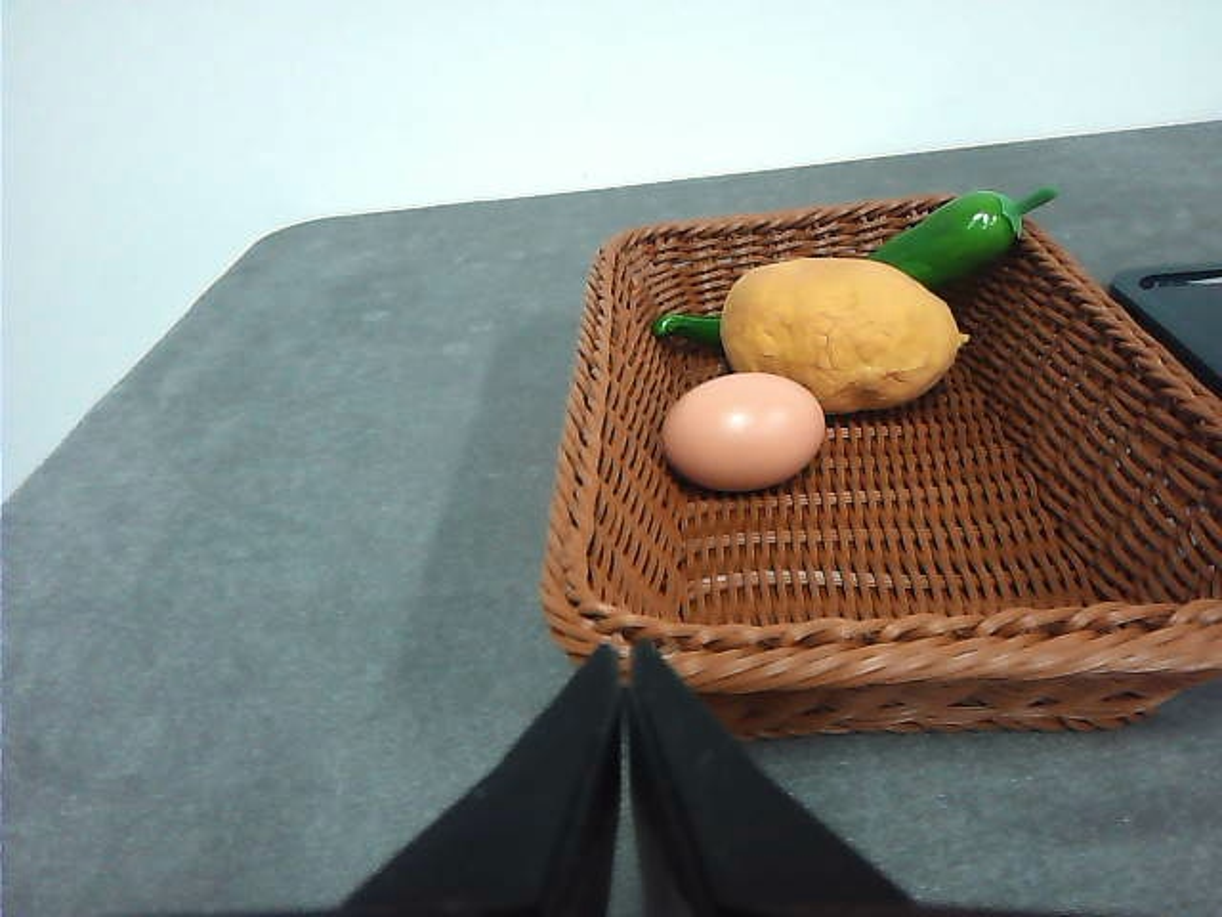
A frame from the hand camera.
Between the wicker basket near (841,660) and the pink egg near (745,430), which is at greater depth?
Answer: The pink egg, I'd say.
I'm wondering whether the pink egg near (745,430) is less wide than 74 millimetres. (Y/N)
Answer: Y
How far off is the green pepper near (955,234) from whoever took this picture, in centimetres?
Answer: Estimated at 37.1 centimetres.
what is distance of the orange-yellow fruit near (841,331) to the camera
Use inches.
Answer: The orange-yellow fruit near (841,331) sits about 12.9 inches away.
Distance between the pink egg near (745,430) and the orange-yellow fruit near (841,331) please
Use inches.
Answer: ~2.3 inches
